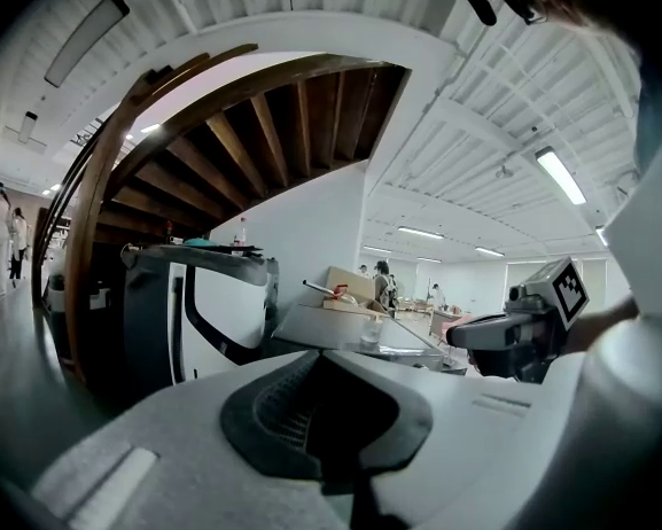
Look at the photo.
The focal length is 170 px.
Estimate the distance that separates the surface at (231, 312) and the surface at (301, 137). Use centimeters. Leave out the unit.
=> 138.4
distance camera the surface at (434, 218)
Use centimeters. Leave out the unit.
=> 360.0
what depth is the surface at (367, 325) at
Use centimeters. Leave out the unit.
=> 60.8
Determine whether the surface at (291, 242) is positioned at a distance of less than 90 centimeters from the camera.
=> No.
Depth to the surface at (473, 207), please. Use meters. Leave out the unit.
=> 2.735
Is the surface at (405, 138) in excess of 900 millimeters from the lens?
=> Yes.
